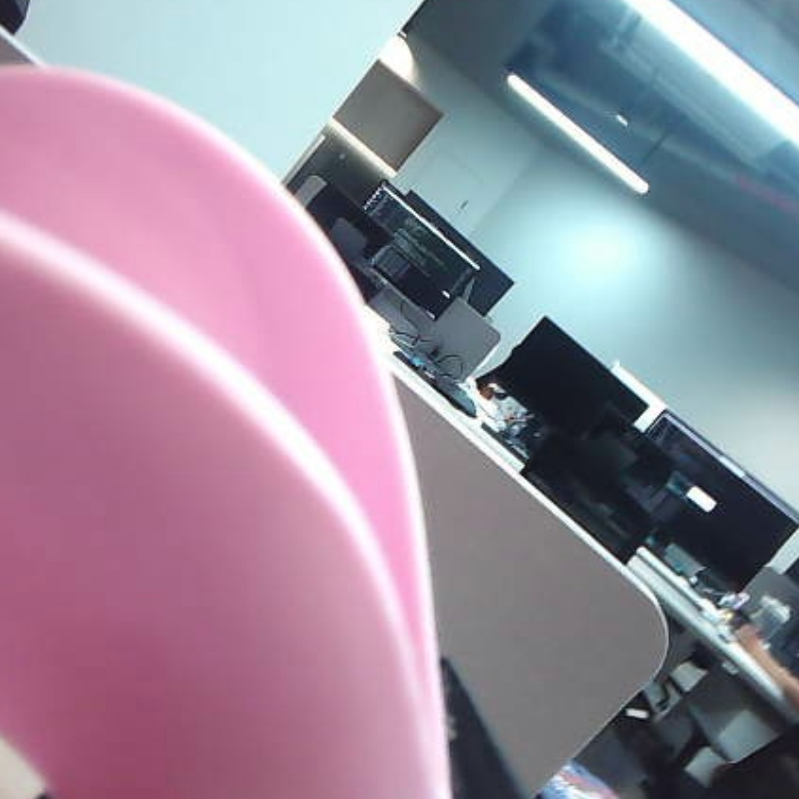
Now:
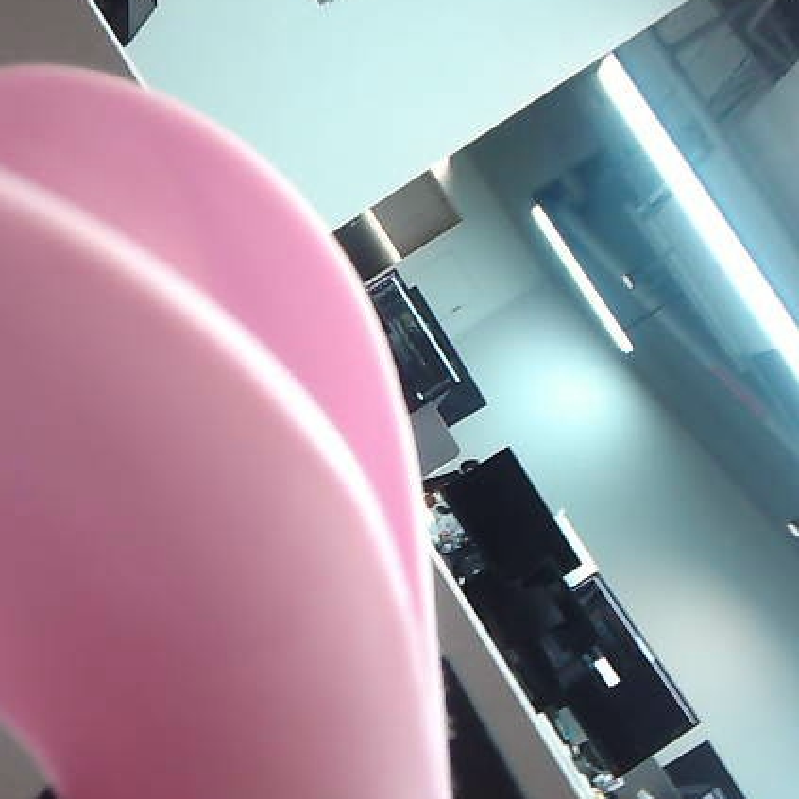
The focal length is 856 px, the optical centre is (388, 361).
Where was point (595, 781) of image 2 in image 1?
[721, 603]
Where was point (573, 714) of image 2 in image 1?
[680, 548]
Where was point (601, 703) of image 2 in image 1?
[704, 529]
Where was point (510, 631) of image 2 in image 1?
[591, 485]
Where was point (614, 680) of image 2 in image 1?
[711, 504]
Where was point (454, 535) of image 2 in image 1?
[518, 416]
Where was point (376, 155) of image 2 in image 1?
[320, 65]
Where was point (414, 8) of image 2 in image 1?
out of view
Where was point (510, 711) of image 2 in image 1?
[495, 486]
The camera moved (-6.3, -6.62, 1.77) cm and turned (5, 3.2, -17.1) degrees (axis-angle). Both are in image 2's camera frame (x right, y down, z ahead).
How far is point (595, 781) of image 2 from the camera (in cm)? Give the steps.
In image 1: (721, 603)
Lens distortion: small
Without the rotation = (721, 603) rotated by (-5, -3.2, 17.1) degrees = (580, 763)
Shift in y = 763 - 781 = -18 px
Pixels from centre = 763 - 361 = 402 px
Depth = (focal length × move down - pixels from centre × move ahead) / shift = (856 × (-6.62) - 402 × 1.77) / (-18) = (-5666.72 - 711.54) / (-18) = -6378.26 / (-18) = 354.3 cm
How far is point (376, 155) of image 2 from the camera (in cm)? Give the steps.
In image 1: (320, 65)
Lens distortion: small
Without the rotation = (320, 65) rotated by (-5, -3.2, 17.1) degrees = (352, 131)
Shift in x = 352 - 376 = -24 px
Pixels from centre = 352 - 388 = -36 px
Depth = (focal length × move right - pixels from centre × move ahead) / shift = (856 × (-6.3) - (-36) × 1.77) / (-24) = (-5392.8 - (-63.72)) / (-24) = -5329.08 / (-24) = 222.0 cm
